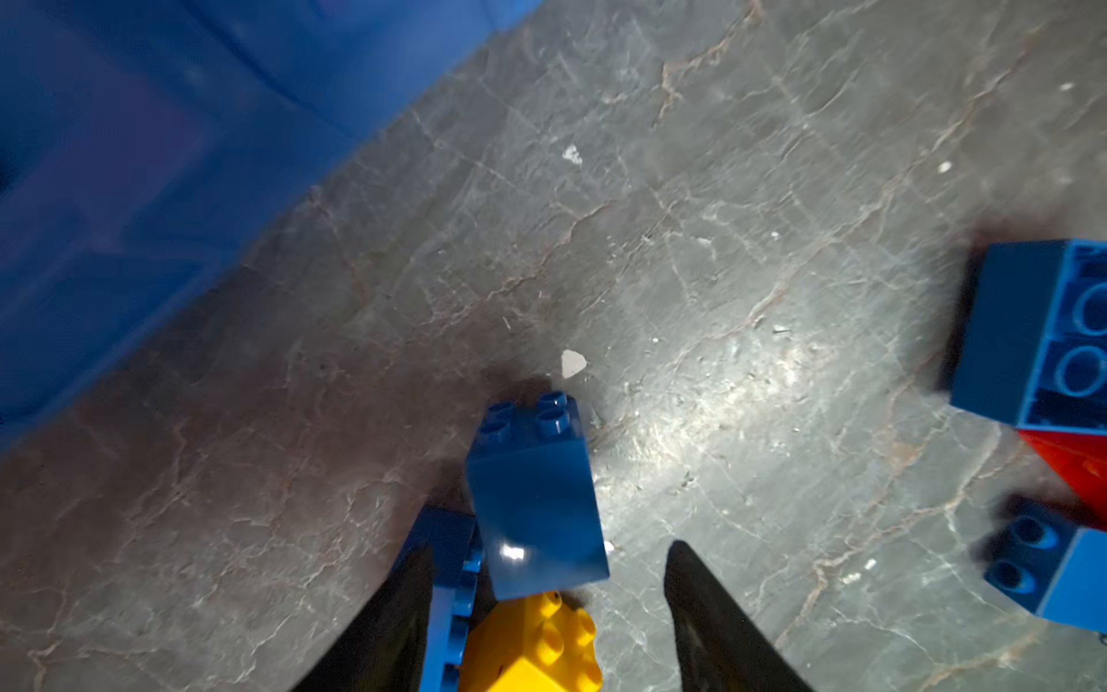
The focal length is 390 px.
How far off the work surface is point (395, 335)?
About 0 millimeters.

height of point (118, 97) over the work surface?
About 62 millimeters.

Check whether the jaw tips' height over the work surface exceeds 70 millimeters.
No.

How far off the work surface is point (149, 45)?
About 64 millimeters.

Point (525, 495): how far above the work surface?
About 32 millimeters.

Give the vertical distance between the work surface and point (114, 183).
About 55 millimeters.

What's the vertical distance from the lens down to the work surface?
About 124 millimeters.

